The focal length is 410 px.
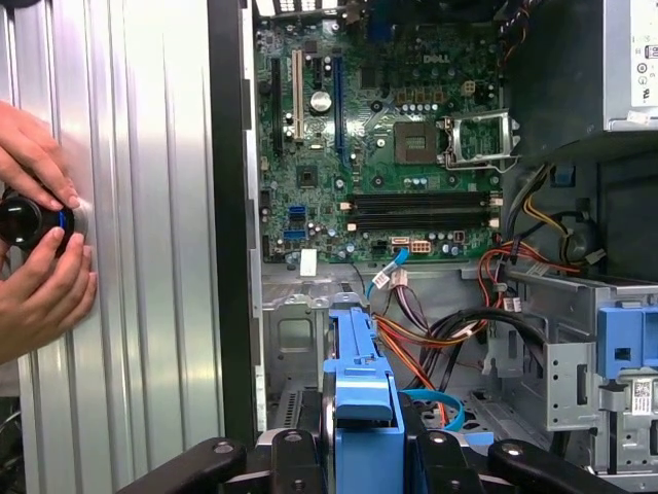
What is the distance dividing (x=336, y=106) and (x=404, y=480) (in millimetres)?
358

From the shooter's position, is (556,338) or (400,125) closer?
(556,338)

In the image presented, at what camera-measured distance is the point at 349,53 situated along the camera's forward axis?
407mm

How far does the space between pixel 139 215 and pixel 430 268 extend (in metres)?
0.31

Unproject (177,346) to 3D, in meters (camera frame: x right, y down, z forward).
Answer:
(-0.164, 0.101, 0.438)

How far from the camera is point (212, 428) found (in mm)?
442

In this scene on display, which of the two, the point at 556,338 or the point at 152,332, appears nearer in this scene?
the point at 556,338

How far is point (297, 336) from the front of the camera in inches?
17.05

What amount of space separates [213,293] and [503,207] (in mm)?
318

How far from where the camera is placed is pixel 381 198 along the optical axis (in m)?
0.41

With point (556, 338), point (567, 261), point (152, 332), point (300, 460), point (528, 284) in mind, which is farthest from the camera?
point (152, 332)

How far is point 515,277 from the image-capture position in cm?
37.7

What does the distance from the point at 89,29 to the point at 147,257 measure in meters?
0.24

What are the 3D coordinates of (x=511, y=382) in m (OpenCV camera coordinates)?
(0.183, 0.130, 0.405)

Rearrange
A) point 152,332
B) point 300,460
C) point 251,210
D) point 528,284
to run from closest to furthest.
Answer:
point 300,460
point 251,210
point 528,284
point 152,332

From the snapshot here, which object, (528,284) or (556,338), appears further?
(528,284)

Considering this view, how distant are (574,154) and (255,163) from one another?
29.0 cm

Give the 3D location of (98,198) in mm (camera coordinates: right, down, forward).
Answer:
(-245, -58, 429)

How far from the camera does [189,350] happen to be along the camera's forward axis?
0.44 meters

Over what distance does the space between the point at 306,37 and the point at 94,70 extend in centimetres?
22.6

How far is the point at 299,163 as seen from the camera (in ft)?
1.35

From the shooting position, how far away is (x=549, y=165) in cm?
40.0

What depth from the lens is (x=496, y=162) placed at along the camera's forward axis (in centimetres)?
40.1
